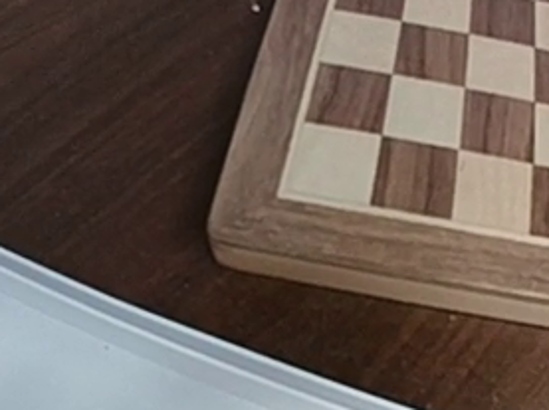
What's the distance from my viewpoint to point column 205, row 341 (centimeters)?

Point column 205, row 341 sits about 19.7 centimetres away.

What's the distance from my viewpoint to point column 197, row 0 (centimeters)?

Point column 197, row 0 sits about 31.8 centimetres away.

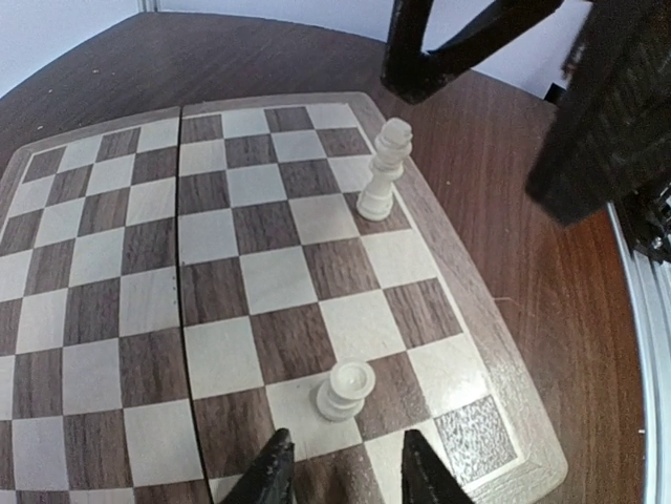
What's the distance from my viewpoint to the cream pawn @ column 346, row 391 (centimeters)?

The cream pawn @ column 346, row 391 sits about 10.2 centimetres away.

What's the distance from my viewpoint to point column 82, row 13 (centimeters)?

Point column 82, row 13 sits about 34.6 centimetres away.

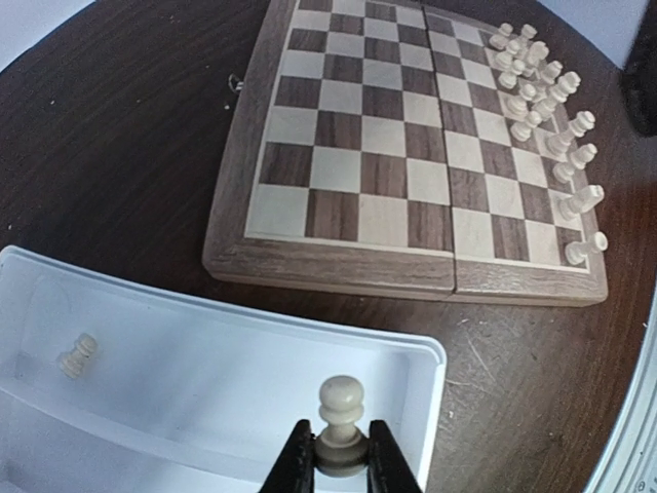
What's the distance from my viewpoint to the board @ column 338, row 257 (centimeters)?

The board @ column 338, row 257 sits about 18.8 centimetres away.

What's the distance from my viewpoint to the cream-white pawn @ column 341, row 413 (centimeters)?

The cream-white pawn @ column 341, row 413 sits about 7.9 centimetres away.

